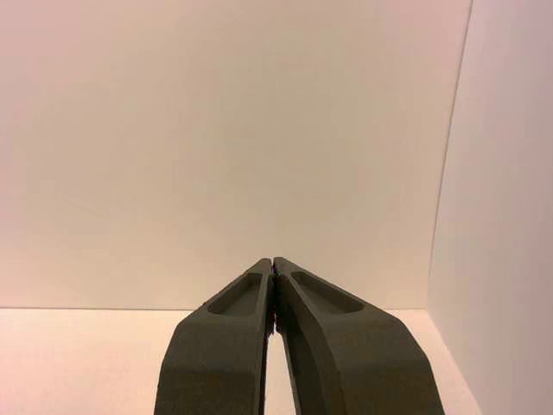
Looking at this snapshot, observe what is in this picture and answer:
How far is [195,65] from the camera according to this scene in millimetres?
510

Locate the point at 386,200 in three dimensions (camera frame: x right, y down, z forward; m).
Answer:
(0.171, -0.011, 0.588)

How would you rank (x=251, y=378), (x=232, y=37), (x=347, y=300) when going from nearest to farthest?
(x=251, y=378)
(x=347, y=300)
(x=232, y=37)

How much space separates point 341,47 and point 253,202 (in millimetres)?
258

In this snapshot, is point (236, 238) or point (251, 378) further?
point (236, 238)

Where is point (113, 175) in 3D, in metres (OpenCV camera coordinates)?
(-0.261, -0.051, 0.570)

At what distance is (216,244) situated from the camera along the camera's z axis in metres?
0.61

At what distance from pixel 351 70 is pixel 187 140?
0.26 m

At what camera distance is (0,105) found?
530 mm

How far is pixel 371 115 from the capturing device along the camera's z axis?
542 mm

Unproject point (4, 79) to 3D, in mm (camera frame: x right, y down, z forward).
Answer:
(-405, -191, 516)

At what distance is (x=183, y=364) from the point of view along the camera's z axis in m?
0.07

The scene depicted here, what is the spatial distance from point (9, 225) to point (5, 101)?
0.707 ft

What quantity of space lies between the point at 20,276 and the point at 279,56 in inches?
23.77

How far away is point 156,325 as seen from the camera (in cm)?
64.8

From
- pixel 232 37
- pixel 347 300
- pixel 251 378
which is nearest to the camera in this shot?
pixel 251 378

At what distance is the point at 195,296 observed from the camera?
2.153 feet

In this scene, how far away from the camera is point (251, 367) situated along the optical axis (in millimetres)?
70

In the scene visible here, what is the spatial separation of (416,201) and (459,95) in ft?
0.54

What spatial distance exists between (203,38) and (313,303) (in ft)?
1.61

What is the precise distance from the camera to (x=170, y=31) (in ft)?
1.62

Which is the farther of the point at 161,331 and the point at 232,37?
the point at 161,331

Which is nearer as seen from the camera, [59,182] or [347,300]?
[347,300]
